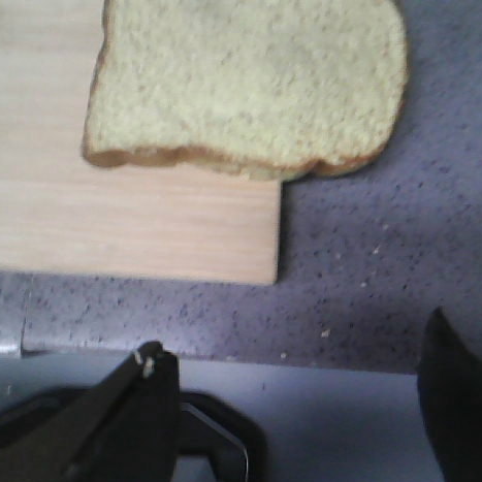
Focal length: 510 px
### From the jaws, how far left or right is the light wooden cutting board seen at 39,211? No need to be exact.
12 cm left

### Along the gripper's forward direction, how far do the fingertips have left to the light wooden cutting board seen at 39,211? No need to be exact.
about 12 cm

